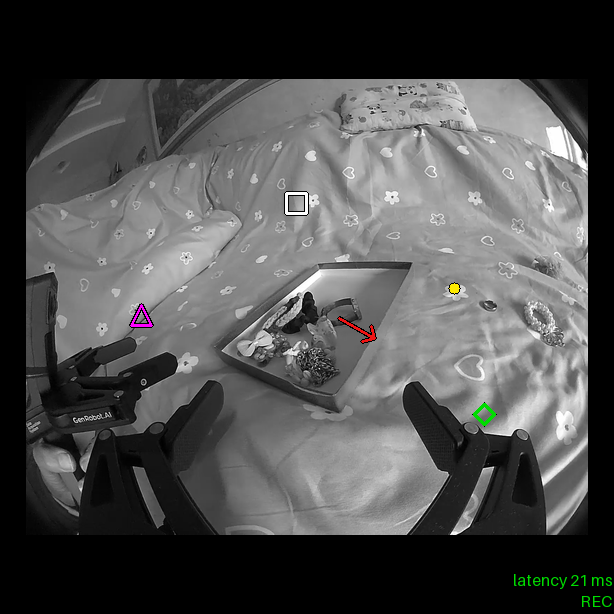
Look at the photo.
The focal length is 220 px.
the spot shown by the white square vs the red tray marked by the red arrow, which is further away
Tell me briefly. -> Farther: the spot shown by the white square
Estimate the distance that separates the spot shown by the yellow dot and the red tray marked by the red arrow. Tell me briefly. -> The distance is about 19.0 centimeters.
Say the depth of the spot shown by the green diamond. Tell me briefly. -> 12.1 centimeters.
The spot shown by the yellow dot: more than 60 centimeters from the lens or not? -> nope
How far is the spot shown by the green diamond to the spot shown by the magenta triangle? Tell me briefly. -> Best guess: 74.2 centimeters.
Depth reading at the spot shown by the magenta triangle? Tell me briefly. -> It's 48.8 centimeters away.
